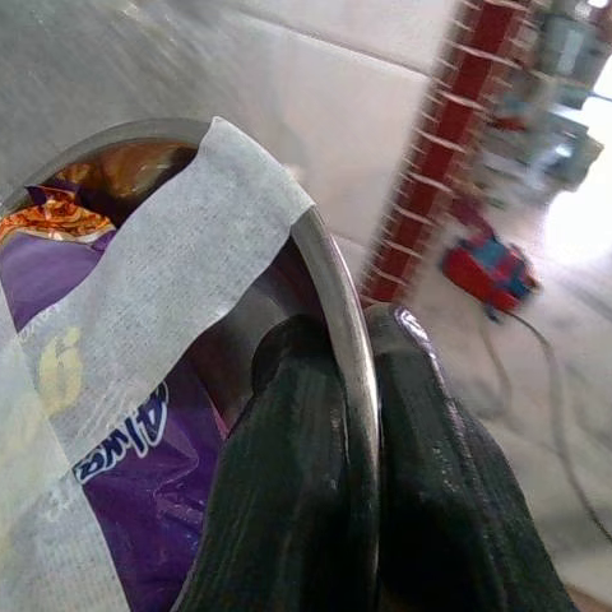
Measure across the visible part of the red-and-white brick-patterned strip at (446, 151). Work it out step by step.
Physical size ≈ 6.9 cm
Opposite edges: (413, 137), (468, 161)
Size in the image = √((468 - 413)² + (161 - 137)²) = 60 px
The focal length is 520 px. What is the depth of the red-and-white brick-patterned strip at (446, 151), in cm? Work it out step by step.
Distance from the camera = focal length · physical size / size in the image = 520 · 6.9 / 60 = 59.8 cm
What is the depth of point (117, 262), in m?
0.10
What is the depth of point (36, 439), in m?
0.10
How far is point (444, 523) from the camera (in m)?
0.06
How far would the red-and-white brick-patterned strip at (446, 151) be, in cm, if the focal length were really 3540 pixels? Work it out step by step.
Distance from the camera = focal length · physical size / size in the image = 3540 · 6.9 / 60 = 407.1 cm
